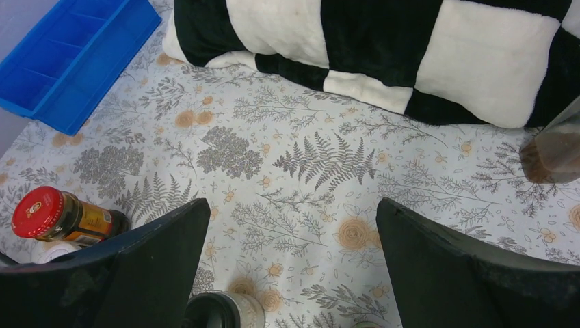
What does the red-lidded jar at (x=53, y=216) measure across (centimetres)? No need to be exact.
approx. 6 centimeters

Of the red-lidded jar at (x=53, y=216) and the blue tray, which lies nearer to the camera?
the red-lidded jar

